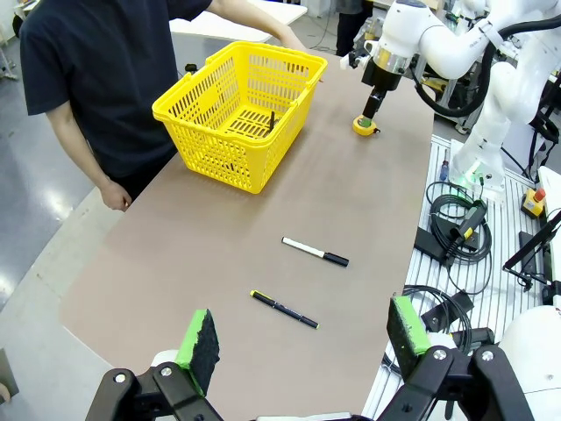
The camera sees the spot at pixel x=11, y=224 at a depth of 164cm.
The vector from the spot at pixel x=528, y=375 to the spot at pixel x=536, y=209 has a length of 80cm.
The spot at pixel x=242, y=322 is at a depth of 53cm.
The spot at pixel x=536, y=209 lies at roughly 83cm from the camera.
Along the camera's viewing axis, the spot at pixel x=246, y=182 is 65cm out.
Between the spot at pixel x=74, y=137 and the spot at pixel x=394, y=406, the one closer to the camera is the spot at pixel x=394, y=406.
